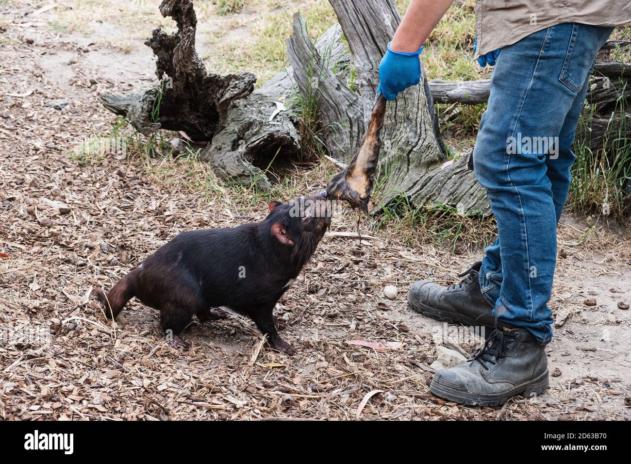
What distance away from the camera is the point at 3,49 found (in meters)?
6.72

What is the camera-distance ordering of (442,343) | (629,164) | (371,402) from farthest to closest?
(629,164)
(442,343)
(371,402)

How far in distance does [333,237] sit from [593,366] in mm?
1892

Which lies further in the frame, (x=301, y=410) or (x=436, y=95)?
(x=436, y=95)

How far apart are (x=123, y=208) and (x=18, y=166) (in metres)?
1.00

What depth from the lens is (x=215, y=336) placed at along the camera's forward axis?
130 inches

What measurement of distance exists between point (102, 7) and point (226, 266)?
6.42 metres

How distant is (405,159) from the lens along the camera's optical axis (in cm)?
457

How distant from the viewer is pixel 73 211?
4.23 m

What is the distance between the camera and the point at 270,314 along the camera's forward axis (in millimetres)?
3186

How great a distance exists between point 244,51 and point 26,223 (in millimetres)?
3959

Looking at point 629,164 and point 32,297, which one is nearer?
point 32,297

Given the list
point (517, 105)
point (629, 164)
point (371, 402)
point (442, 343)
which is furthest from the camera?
point (629, 164)

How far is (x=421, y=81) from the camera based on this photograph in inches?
183

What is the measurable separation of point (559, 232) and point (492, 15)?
2.45 m

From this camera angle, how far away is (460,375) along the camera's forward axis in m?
2.73

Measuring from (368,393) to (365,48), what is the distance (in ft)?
9.28

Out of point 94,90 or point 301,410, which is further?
point 94,90

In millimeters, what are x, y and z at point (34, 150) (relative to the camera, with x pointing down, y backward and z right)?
(-657, -4984, -2271)

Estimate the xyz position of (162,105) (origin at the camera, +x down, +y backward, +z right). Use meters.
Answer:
(-0.99, -4.84, -1.20)

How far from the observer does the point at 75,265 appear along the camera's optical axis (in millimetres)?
3645

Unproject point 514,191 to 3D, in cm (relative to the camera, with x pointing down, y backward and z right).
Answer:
(-16, -244, 79)

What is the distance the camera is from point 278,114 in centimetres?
506
